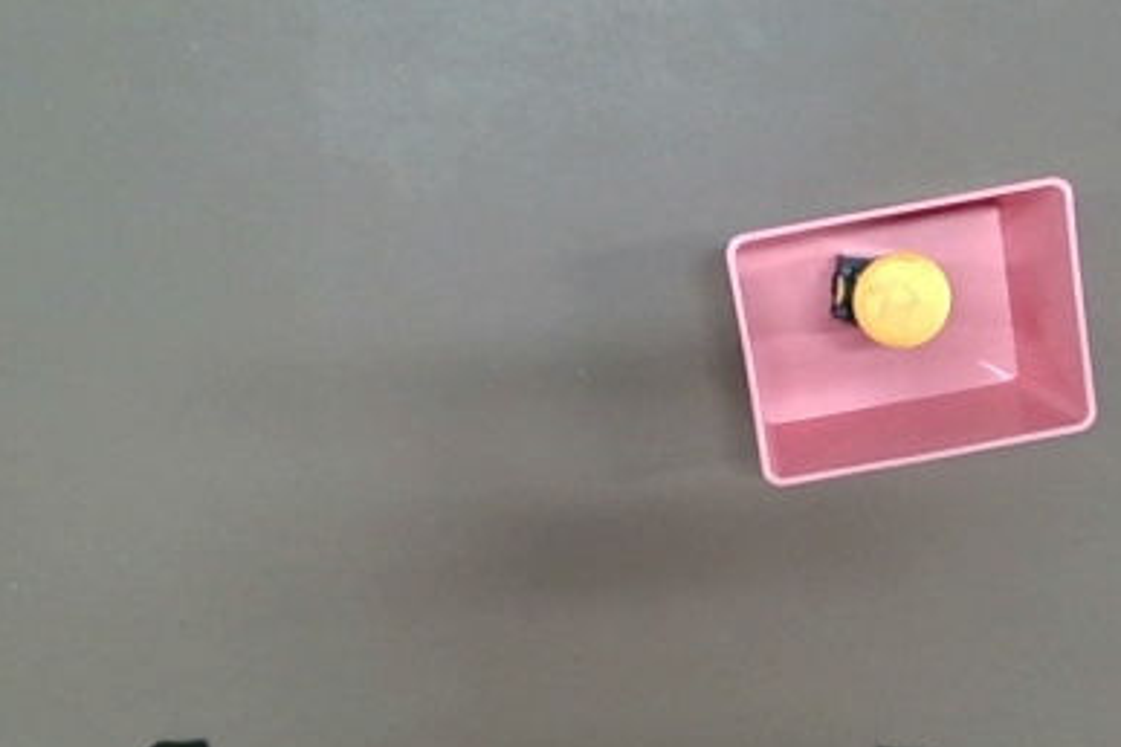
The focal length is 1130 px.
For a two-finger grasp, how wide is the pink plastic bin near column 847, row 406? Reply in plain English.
Just about 15.1 cm.
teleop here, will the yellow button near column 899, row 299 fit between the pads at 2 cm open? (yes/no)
no
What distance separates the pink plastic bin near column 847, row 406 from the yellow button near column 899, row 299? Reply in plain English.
Straight line: 10.1 cm.
